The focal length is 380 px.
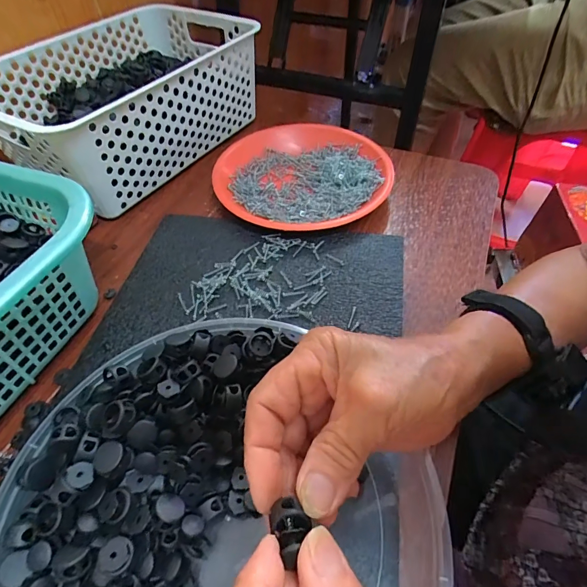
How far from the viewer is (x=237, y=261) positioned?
35.1 cm

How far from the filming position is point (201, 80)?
40.6cm

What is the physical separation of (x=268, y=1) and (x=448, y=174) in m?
0.531

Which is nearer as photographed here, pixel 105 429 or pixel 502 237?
pixel 105 429

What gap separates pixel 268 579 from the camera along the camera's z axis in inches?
5.15

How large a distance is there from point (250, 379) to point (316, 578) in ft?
0.423

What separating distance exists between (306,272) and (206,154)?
0.761 feet

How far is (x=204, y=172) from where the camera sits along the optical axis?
457 millimetres

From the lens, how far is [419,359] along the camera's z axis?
0.582 feet

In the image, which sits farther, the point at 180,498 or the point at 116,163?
the point at 116,163

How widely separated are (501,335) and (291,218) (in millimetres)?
233

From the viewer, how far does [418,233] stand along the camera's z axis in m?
0.386

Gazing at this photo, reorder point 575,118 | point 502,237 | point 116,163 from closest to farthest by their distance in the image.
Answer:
point 116,163 < point 575,118 < point 502,237

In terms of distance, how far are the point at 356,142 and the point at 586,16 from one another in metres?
0.478

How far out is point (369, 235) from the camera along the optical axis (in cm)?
37.0

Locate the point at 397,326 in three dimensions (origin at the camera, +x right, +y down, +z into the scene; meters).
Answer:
(0.084, 0.027, 0.305)

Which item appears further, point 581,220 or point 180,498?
point 581,220

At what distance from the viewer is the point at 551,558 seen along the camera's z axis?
0.819 ft

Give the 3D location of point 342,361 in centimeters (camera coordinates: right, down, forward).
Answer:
(2.4, 3.3, 18.0)

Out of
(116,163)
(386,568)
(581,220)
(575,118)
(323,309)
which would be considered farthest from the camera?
(575,118)

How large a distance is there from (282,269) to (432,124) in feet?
2.092

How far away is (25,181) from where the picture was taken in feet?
0.946

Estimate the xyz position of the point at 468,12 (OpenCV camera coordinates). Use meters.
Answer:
(0.293, -0.471, 0.628)
